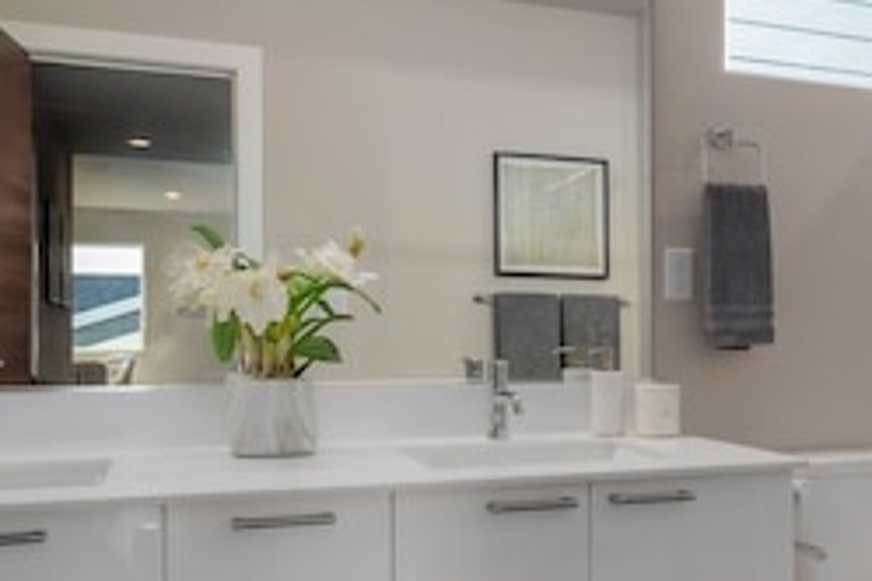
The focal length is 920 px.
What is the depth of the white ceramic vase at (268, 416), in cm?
178.4
